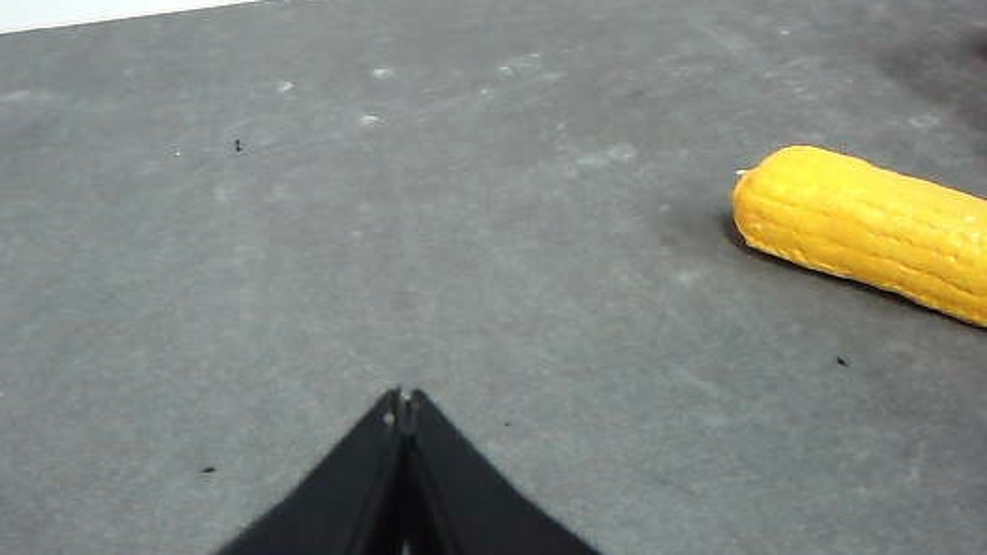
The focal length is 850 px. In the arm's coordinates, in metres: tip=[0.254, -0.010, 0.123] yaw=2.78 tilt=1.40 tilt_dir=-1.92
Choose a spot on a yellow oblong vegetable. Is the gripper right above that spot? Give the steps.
Yellow oblong vegetable: pixel (843, 217)
Going straight down, the gripper lands: below the image
Error right in the image: about 0.157 m
Error up in the image: about 0.175 m
Image right, in the arm's axes = (cos(yaw), sin(yaw)) = (cos(2.78), sin(2.78)) = (-0.935, 0.354)
Image up, in the arm's axes = (-sin(yaw), cos(yaw)) = (-0.354, -0.935)
Move = error right * image right + error up * image up = 0.157 * (-0.935, 0.354) + 0.175 * (-0.354, -0.935) = (-0.209, -0.108) m
New position = tip + move = (0.254, -0.010) + (-0.209, -0.108) = (0.045, -0.118) m
Length of the move = sqrt((-0.209)^2 + (-0.108)^2) = 0.235 m
Lined up (within 0.02 m)? 0.235 >= 0.02, so no
